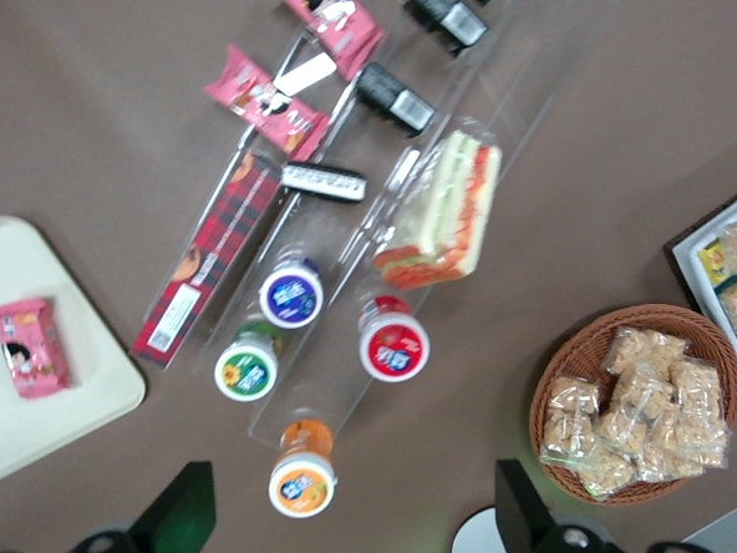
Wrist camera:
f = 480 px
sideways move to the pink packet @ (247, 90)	left: 13.3cm
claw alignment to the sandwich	right: 4.2cm; up: 6.9cm
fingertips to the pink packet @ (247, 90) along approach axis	35.0cm
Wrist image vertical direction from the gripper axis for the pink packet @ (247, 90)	up
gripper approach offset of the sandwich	20.0cm
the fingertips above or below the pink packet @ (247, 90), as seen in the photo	below
